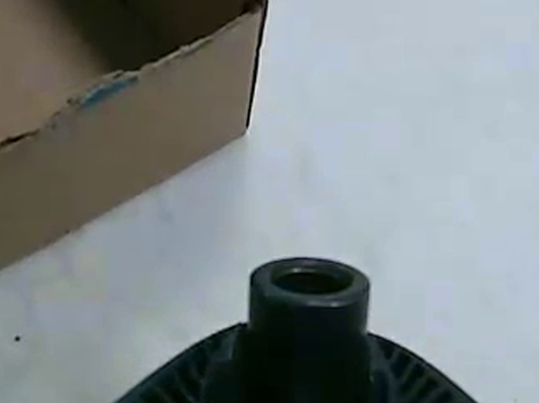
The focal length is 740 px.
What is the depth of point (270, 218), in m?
0.198
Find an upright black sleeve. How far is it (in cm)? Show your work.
Position in the image: (308, 311)
Edge pixels: (245, 381), (371, 381)
Span in the image = 371 − 245 = 126 px
Real span ≈ 2.1 cm
Distance from the camera = focal length × real span ÷ span in the image = 740 × 2.1 ÷ 126 = 12.3 cm
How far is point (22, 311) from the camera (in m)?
0.180
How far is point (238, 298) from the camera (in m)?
0.188
